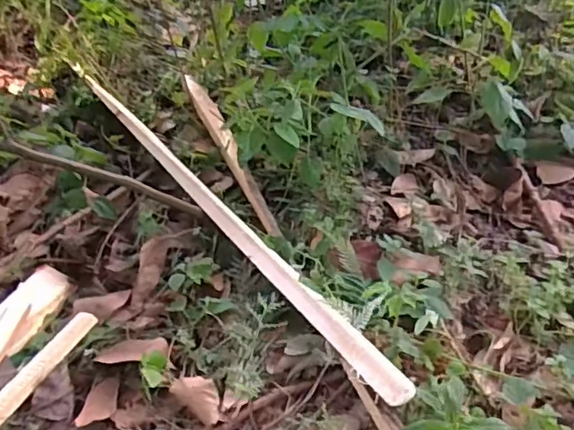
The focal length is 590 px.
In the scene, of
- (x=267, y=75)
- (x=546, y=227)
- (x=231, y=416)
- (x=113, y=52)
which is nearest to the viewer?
(x=231, y=416)

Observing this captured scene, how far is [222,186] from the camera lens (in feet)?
3.417

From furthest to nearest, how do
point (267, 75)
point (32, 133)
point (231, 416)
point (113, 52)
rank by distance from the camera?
point (113, 52) > point (267, 75) > point (32, 133) > point (231, 416)

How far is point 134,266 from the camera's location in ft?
3.094

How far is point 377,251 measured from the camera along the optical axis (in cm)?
88.3

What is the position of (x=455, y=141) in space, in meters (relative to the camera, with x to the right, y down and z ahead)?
(0.337, -0.147, 1.176)

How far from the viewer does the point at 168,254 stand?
3.078 ft

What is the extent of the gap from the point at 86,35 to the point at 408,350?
1.090 m

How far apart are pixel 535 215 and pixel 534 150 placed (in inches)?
7.92

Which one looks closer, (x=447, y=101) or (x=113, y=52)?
(x=447, y=101)

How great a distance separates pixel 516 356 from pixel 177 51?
1.175 meters

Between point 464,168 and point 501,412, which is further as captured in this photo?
point 464,168

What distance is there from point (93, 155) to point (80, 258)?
0.310 metres

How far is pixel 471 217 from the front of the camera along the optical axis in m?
1.030

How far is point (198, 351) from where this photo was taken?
81.0 cm

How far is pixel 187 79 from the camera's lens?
1286mm

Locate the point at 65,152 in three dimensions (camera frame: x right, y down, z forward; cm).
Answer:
(-40.4, -11.3, 108.5)

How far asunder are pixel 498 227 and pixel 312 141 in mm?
354

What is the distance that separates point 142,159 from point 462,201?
24.88 inches

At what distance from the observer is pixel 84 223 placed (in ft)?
3.458

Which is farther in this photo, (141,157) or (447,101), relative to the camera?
(447,101)

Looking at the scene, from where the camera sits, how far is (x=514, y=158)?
3.723 feet

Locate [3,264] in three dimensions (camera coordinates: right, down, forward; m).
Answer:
(-0.438, 0.077, 0.921)
